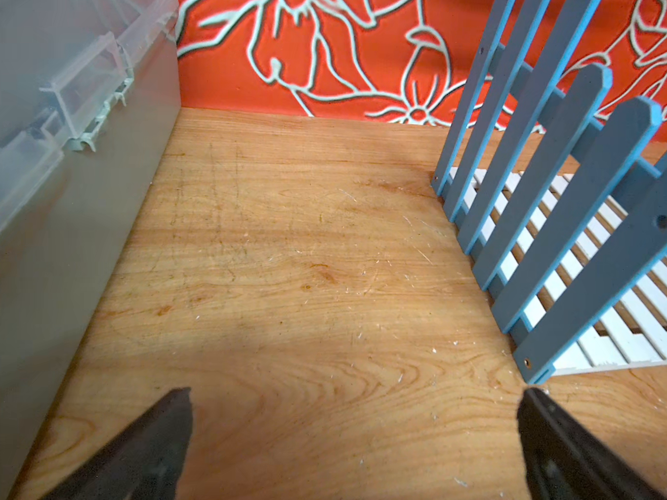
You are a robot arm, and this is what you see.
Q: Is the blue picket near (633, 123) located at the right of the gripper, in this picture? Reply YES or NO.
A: YES.
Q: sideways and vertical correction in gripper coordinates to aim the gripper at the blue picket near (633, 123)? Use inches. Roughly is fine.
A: right 5, up 2
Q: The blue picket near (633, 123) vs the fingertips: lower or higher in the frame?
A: Higher.
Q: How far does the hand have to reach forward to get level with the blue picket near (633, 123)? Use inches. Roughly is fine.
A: 3
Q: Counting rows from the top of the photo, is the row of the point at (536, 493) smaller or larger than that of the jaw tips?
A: Larger.
